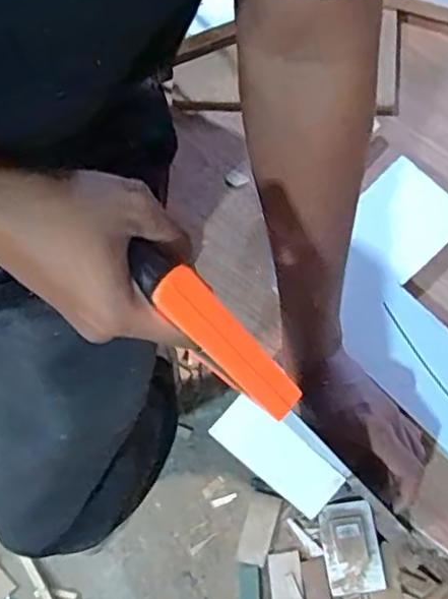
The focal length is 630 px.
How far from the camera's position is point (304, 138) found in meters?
0.372

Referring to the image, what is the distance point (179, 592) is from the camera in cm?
116.2

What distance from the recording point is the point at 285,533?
1172mm

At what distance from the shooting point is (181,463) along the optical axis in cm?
124.4

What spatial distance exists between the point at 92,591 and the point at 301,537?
41.1 centimetres

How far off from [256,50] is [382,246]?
0.268m

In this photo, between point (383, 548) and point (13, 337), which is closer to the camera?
point (13, 337)

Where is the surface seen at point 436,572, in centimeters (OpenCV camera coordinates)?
(38.8, 49.6, 110.7)

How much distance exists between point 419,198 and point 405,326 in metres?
0.121

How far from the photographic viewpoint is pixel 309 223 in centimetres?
40.9

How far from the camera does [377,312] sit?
54.8 centimetres

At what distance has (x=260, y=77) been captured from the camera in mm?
355

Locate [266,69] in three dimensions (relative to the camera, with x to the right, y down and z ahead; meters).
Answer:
(0.023, -0.120, 0.349)

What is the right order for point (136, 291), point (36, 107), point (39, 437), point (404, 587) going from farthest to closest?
point (404, 587)
point (39, 437)
point (36, 107)
point (136, 291)

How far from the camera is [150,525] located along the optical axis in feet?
3.965

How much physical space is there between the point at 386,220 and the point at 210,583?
0.866 metres

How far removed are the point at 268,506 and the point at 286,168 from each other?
3.059ft

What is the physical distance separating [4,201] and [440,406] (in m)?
0.375

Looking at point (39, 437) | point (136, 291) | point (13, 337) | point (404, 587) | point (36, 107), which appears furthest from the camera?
point (404, 587)

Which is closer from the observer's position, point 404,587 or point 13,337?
point 13,337

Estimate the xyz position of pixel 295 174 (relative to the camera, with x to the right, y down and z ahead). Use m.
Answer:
(0.043, -0.074, 0.389)

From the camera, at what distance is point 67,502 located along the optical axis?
0.637 m
